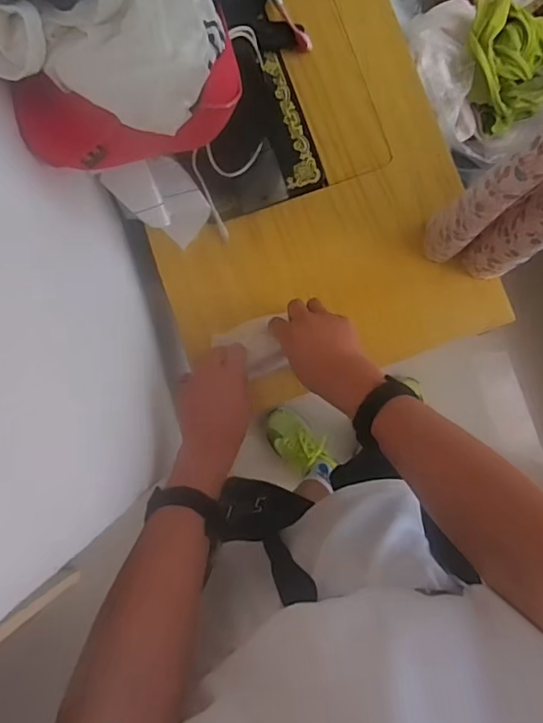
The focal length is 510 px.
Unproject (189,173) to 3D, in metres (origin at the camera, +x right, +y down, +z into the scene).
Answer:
(-0.102, -0.238, 0.631)

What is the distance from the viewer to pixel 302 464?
1300mm

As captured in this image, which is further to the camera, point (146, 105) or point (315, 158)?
point (315, 158)

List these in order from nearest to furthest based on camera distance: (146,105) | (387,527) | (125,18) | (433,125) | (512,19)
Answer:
(125,18), (146,105), (387,527), (433,125), (512,19)

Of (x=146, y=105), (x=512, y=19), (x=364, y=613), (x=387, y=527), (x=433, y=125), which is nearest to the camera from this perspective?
(x=364, y=613)

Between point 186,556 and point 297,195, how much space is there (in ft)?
1.538

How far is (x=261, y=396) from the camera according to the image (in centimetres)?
136.5

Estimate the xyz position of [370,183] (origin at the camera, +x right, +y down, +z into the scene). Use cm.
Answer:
(13.6, -24.4, 67.2)

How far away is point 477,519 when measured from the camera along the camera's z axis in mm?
348

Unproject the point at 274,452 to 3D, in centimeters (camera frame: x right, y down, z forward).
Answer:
(0.9, 22.7, 133.2)

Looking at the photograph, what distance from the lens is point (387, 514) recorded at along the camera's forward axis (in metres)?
0.505

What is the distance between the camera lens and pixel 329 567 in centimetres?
43.9

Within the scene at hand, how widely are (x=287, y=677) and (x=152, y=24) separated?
0.447 meters

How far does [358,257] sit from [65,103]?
397mm

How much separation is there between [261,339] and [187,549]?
0.269 meters

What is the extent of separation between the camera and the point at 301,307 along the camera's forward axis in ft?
1.925

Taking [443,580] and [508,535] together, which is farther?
[443,580]

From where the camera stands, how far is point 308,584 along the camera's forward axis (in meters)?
0.415

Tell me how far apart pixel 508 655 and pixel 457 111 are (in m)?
0.878

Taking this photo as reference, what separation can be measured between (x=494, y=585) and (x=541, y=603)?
0.156 ft

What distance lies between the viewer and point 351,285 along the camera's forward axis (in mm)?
686

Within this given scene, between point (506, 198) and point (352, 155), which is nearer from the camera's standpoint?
point (506, 198)

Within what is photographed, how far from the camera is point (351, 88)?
0.675 metres
